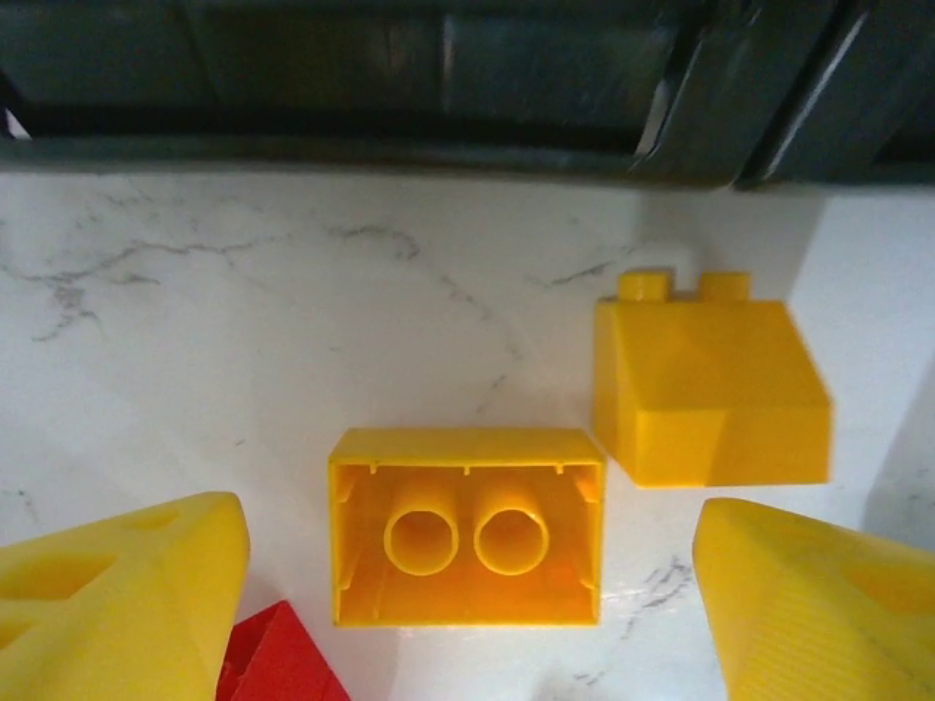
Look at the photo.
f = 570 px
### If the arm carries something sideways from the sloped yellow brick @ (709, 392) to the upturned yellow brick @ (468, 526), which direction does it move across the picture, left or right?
left

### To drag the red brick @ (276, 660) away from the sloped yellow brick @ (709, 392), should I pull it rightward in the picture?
no

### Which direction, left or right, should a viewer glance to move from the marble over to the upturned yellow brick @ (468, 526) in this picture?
right

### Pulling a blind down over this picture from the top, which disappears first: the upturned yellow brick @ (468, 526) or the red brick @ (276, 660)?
the upturned yellow brick

